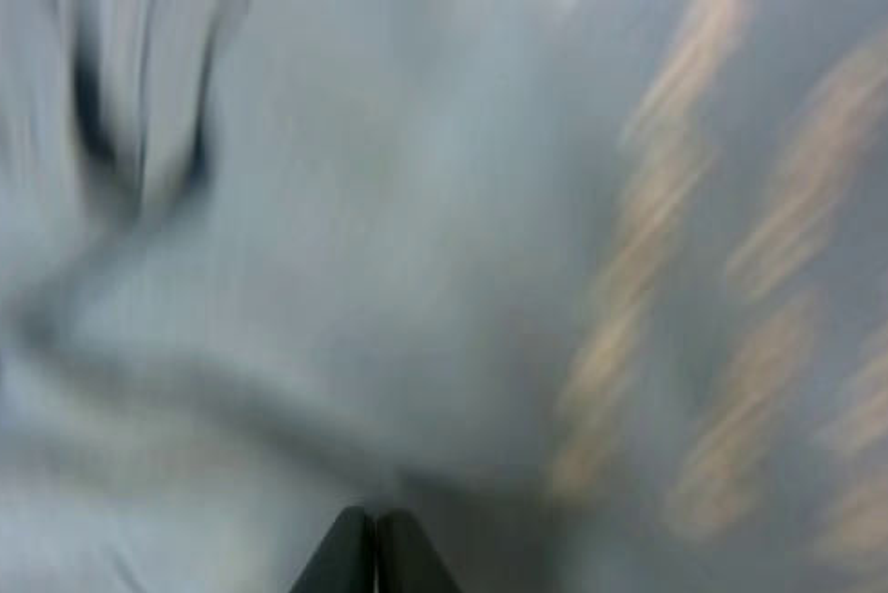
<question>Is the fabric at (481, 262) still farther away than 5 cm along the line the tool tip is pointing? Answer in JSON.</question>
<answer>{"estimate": false}</answer>
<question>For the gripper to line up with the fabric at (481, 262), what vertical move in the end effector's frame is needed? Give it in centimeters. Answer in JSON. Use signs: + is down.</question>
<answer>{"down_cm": -3.6}</answer>
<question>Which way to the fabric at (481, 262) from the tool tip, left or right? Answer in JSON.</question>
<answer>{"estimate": "right"}</answer>
